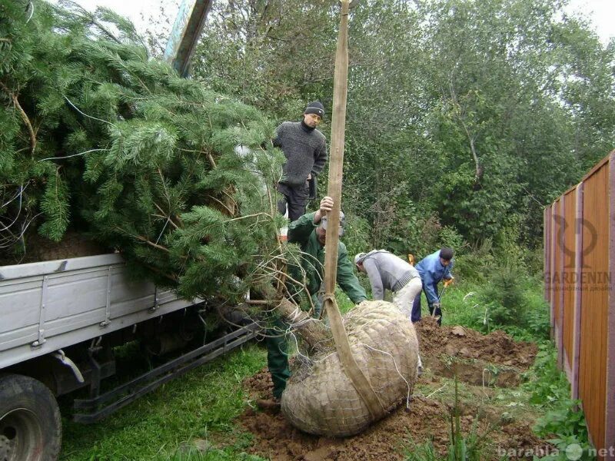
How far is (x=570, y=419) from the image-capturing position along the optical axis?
11.5 ft

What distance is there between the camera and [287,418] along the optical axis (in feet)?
12.2

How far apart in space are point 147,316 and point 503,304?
542cm

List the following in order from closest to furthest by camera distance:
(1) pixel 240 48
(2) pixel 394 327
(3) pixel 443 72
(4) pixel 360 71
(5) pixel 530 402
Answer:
(2) pixel 394 327 < (5) pixel 530 402 < (1) pixel 240 48 < (4) pixel 360 71 < (3) pixel 443 72

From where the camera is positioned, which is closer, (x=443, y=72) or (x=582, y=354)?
(x=582, y=354)

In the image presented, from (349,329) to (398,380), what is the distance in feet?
1.61

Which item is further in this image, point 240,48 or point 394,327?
point 240,48

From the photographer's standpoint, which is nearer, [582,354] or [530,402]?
[582,354]

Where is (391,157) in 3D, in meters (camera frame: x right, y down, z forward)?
(2.29, -2.00, 14.17)

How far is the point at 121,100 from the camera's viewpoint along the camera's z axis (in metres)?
3.86

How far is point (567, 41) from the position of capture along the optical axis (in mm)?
18203

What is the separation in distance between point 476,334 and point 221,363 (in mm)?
3409

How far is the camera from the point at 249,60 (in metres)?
10.3

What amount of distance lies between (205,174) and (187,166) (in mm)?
156

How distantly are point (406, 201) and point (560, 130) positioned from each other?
6.68m

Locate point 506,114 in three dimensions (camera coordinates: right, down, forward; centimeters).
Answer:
(641, -375, 1678)

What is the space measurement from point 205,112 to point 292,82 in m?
8.50

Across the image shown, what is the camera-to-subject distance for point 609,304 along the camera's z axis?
264 cm

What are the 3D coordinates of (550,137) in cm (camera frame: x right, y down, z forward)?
(792, -303, 1700)

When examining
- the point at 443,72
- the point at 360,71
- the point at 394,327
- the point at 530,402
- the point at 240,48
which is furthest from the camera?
the point at 443,72

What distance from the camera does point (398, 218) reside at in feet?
44.0

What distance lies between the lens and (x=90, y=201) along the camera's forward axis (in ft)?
12.0

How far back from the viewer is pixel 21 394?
307 cm
